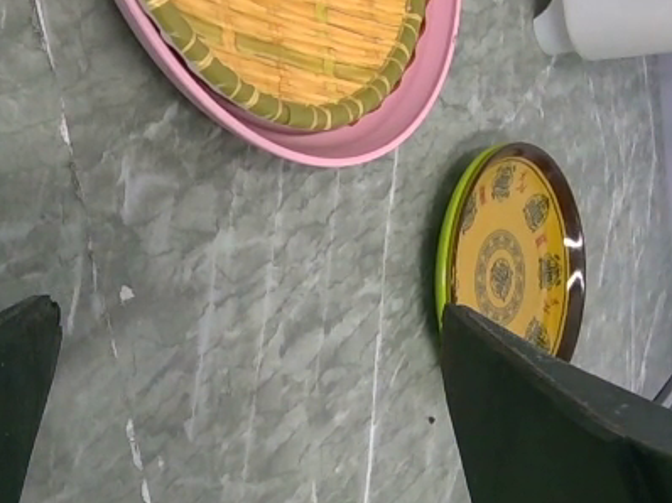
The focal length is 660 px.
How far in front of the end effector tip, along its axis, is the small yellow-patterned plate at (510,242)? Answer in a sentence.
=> Along the tool axis, the small yellow-patterned plate at (510,242) sits beyond the tool tip by 16.3cm.
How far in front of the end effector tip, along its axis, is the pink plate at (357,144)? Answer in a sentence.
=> Along the tool axis, the pink plate at (357,144) sits beyond the tool tip by 11.6cm.
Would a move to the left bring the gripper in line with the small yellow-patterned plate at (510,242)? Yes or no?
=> No
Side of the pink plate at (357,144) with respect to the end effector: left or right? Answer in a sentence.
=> Measured against the claw, the pink plate at (357,144) lies right.
